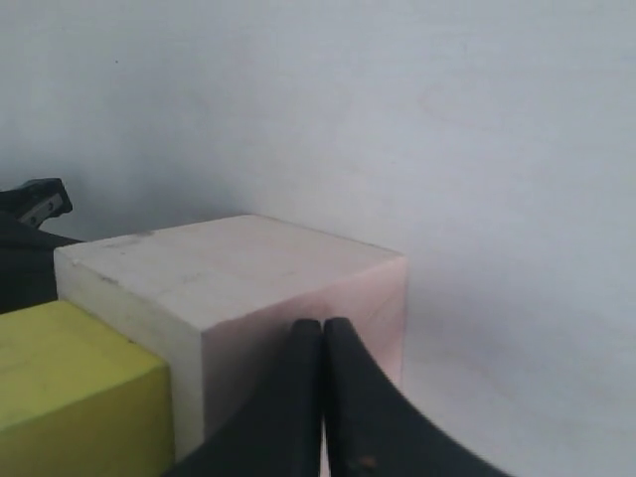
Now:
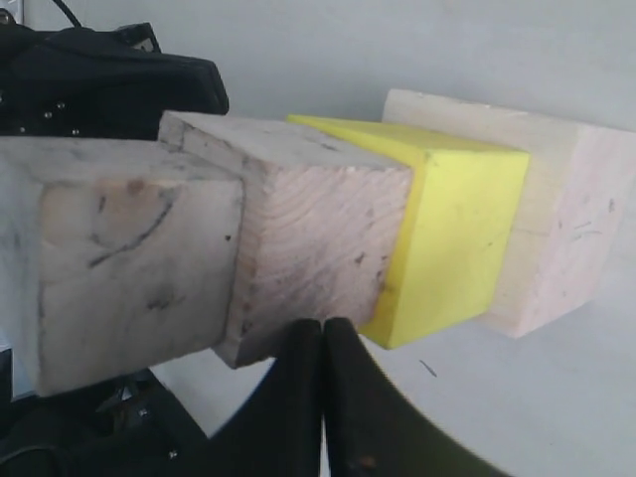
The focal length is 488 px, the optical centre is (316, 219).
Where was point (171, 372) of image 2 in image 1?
out of view
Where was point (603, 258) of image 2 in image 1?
hidden
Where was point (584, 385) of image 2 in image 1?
out of view
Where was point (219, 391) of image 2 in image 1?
out of view
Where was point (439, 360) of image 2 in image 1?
out of view
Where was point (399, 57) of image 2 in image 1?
[171, 162]
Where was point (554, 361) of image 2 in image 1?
out of view
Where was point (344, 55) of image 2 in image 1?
[127, 160]
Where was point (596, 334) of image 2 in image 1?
out of view
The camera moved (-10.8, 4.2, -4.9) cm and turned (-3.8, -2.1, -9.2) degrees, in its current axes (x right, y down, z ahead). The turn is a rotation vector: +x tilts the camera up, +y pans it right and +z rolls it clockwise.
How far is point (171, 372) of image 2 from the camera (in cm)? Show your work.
Same point in image 1: out of view, so can't triangulate
Estimated depth ≈ 58.6 cm
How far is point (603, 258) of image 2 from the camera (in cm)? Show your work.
Same point in image 1: hidden, so can't triangulate
Estimated depth ≈ 22.1 cm
